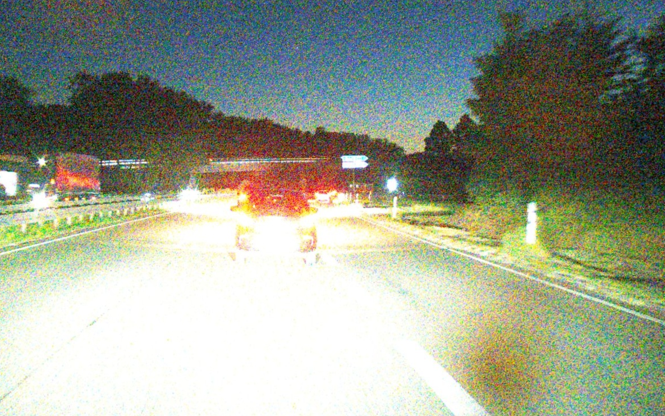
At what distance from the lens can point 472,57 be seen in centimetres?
3127

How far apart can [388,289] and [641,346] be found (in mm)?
5224

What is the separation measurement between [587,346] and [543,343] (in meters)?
0.42

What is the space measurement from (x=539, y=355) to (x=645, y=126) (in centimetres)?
1400

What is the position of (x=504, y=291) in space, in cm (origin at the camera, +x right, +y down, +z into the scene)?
(260, 120, 1405)

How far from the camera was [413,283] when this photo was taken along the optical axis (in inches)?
593

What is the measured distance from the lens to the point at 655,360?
855 centimetres

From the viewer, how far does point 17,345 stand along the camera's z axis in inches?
338

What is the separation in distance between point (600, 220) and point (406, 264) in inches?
284

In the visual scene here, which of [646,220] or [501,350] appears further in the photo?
[646,220]

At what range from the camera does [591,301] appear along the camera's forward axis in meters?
13.0

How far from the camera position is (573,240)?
2428 cm

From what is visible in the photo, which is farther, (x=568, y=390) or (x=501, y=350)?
(x=501, y=350)

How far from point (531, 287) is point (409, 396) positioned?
8.21m

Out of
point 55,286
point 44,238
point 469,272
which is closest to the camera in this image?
point 55,286

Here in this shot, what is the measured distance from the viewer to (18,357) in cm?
791

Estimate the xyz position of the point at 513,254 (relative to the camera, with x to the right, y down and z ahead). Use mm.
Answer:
(3879, 949, 19882)

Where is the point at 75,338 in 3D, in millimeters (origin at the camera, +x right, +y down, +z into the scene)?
(-2583, 1255, 8973)

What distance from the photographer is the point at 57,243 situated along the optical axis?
76.1 feet

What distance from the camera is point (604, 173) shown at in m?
22.2

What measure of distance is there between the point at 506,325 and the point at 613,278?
5330 mm

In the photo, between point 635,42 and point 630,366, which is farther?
point 635,42

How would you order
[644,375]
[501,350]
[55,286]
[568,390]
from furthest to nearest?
[55,286] > [501,350] > [644,375] > [568,390]
